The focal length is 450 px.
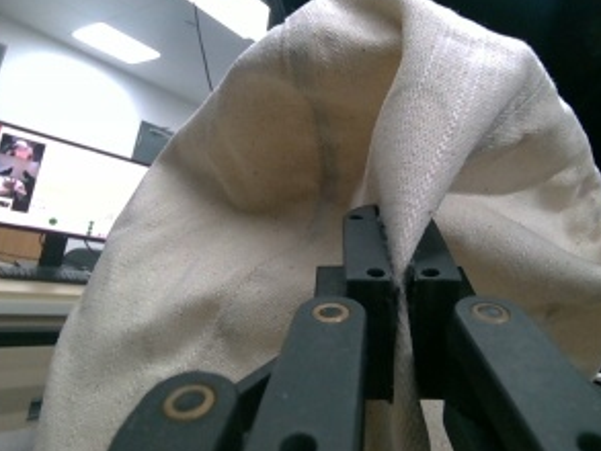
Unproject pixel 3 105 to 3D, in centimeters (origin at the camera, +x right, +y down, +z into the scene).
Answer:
(-235.0, -95.6, 371.1)

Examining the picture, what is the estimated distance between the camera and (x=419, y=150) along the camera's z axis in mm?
98

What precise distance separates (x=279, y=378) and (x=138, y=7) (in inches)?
163.41

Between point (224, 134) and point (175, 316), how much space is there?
63 mm

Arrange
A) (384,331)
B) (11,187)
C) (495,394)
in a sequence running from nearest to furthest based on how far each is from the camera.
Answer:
(495,394) < (384,331) < (11,187)

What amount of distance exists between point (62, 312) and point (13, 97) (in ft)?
10.236

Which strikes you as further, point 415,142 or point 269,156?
point 269,156

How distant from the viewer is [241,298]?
14.1 cm

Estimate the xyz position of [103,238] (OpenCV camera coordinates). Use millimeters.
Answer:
(-799, 53, 1891)

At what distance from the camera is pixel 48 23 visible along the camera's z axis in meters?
3.801

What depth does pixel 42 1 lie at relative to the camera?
137.41 inches

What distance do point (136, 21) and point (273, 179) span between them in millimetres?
4235

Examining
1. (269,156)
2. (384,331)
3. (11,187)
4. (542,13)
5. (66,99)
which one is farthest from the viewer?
(66,99)

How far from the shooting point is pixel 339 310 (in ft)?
0.243

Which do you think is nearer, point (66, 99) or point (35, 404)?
point (35, 404)

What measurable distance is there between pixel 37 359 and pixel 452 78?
65.03 inches

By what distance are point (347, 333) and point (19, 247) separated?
2149 millimetres

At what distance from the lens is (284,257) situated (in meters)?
0.154

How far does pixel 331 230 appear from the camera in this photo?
6.30 inches

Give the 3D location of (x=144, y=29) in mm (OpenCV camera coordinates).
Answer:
(-1333, -1689, 3914)

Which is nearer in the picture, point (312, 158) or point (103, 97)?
point (312, 158)

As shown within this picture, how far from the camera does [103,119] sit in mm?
4283

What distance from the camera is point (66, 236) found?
179.7cm
